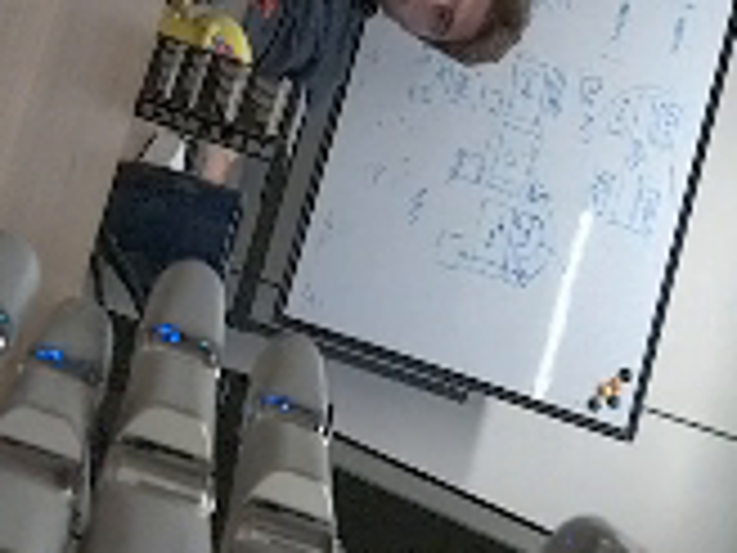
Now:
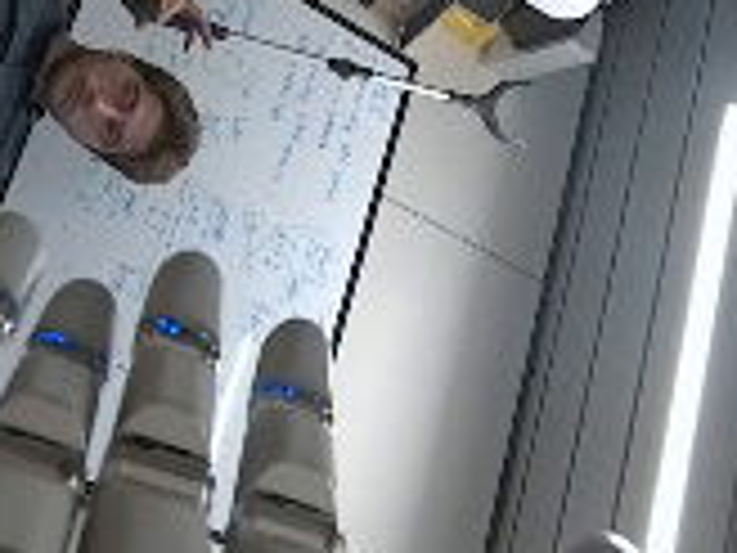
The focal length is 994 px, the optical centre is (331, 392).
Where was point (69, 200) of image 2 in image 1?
[403, 93]
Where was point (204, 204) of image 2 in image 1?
[540, 76]
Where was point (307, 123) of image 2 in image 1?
out of view
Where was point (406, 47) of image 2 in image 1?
out of view
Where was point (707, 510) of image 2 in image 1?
out of view
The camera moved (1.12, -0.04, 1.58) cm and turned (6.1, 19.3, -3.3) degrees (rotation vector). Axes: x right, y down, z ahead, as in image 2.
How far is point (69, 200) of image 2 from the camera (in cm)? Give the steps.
Match in image 1: (403, 93)
Lens distortion: small, but non-square pixels can throw off triangulation
Estimated depth ≈ 205.9 cm
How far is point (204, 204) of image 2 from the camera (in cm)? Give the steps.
Match in image 1: (540, 76)
Lens distortion: small, but non-square pixels can throw off triangulation
Estimated depth ≈ 218.0 cm
